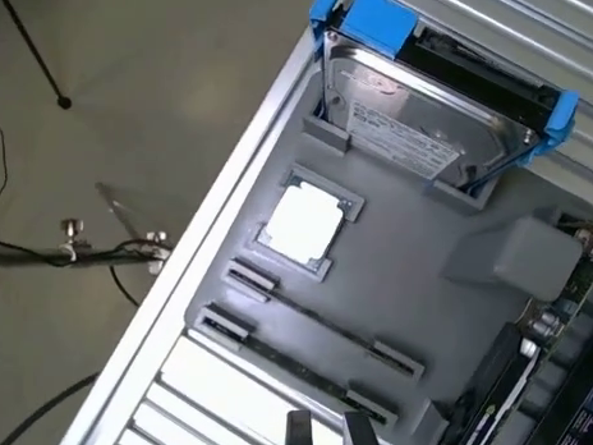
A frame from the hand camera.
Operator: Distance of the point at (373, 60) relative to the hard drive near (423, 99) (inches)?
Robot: About 1.0 in.
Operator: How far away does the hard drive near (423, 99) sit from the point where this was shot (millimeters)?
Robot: About 215 mm.
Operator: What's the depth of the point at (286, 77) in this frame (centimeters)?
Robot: About 37.1 cm.
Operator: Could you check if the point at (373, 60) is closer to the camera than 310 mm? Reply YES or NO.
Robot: YES.
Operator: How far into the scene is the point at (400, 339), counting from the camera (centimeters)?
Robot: About 34.1 cm.
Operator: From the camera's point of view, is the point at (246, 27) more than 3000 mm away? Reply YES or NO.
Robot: NO.
